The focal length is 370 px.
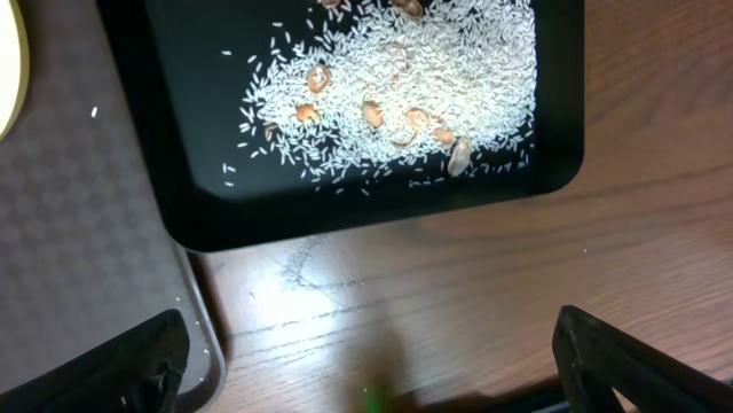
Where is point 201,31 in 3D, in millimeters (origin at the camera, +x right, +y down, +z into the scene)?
(-104, -111, 236)

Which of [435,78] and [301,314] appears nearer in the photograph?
[435,78]

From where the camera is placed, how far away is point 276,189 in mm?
267

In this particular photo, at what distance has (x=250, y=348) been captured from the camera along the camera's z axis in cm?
29.9

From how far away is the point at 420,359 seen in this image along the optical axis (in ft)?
1.048

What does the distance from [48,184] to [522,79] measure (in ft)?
1.100

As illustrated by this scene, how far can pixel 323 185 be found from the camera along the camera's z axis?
270mm

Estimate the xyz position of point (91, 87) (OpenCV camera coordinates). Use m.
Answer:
(-0.175, -0.075, 0.237)

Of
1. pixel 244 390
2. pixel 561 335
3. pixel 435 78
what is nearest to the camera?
pixel 561 335

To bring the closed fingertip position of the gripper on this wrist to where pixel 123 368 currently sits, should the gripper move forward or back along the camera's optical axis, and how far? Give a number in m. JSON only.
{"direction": "back", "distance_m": 0.024}

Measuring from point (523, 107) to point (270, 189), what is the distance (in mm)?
193

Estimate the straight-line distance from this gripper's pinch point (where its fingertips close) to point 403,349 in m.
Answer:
0.239

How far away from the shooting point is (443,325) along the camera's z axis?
12.34 inches

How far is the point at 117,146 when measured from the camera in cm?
24.7

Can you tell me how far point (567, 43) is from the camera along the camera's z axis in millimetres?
237

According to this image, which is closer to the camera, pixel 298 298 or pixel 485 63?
pixel 485 63

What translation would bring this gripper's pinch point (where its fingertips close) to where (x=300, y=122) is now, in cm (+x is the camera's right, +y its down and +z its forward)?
(-4.3, -9.2, 16.2)

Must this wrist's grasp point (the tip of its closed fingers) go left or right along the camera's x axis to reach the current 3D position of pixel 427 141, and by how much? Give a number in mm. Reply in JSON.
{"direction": "right", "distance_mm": 47}

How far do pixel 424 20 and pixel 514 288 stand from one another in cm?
22.2

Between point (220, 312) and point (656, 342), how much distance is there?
0.392m

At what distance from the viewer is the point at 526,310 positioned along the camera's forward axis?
319 mm

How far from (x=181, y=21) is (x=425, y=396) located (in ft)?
1.139

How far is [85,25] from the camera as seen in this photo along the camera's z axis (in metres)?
0.229

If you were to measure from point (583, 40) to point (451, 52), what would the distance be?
0.262ft

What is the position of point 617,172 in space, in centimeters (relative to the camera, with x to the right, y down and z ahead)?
(20.5, -2.6, 29.7)

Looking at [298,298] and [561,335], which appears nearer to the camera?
[561,335]

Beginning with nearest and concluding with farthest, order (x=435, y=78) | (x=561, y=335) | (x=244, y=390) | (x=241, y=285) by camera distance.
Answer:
(x=561, y=335), (x=435, y=78), (x=241, y=285), (x=244, y=390)
